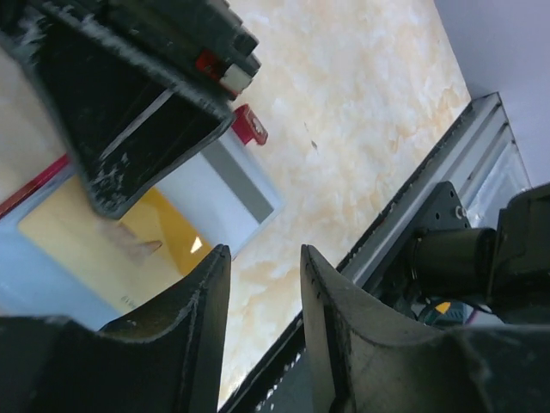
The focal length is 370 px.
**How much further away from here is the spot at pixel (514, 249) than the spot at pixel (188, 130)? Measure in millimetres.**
109 mm

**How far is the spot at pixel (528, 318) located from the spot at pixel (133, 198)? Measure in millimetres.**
244 mm

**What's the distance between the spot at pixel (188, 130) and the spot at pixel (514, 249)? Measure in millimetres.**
224 mm

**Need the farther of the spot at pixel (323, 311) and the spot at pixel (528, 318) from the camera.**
the spot at pixel (528, 318)

